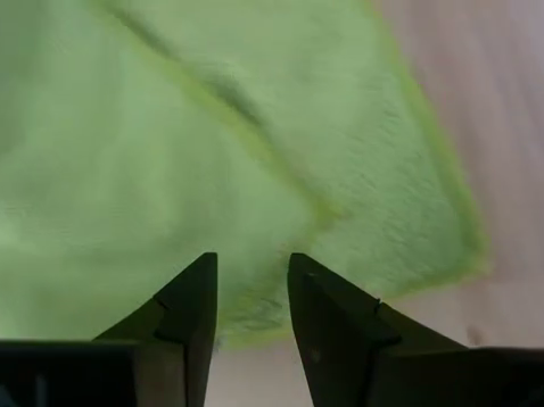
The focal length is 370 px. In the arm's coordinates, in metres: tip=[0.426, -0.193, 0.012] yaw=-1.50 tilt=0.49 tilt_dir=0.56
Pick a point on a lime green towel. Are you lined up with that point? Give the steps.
Lime green towel: pixel (139, 134)
Where the gripper would land: (262, 268)
Error right in the picture ≈ -0.044 m
Error up in the picture ≈ 0.047 m
Picture right, in the arm's axes = (cos(yaw), sin(yaw)) = (cos(-1.50), sin(-1.50)) = (0.071, -0.997)
Picture up, in the arm's axes = (-sin(yaw), cos(yaw)) = (0.997, 0.071)
Move = error right * picture right + error up * picture up = -0.044 * (0.071, -0.997) + 0.047 * (0.997, 0.071) = (0.044, 0.047) m
Target = tip + move = (0.426, -0.193) + (0.044, 0.047) = (0.470, -0.146) m
Distance to move = sqrt(0.044^2 + 0.047^2) = 0.064 m
Lined up (within 0.02 m)? 0.064 >= 0.02, so no
